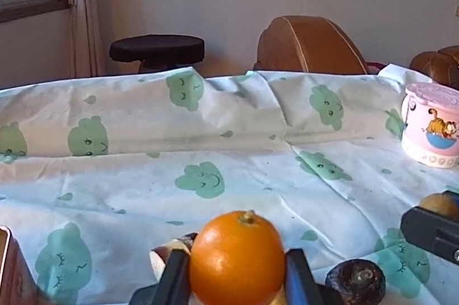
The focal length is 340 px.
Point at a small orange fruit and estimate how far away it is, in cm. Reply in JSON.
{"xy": [238, 260], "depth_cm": 10.6}
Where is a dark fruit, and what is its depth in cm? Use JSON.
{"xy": [359, 283], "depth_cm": 18.5}
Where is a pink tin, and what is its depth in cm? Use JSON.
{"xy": [437, 114], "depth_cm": 34.2}
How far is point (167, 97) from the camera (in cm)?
37.2
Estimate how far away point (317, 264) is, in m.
0.226
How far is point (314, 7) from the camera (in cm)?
220.2
